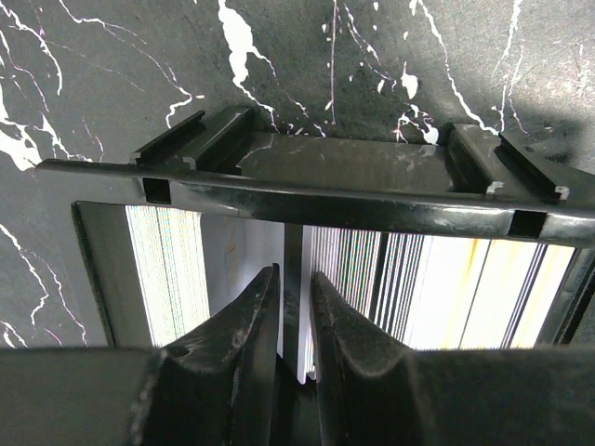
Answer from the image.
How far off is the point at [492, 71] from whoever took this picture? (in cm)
Roughly 14.7 cm.
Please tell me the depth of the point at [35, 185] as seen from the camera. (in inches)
Roughly 8.0 in.
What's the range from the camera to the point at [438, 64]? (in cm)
Roughly 14.9 cm.
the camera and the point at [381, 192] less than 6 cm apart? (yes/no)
No.
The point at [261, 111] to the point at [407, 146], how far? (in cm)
Roughly 6.1 cm.
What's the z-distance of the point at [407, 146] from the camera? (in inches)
Roughly 6.1 in.
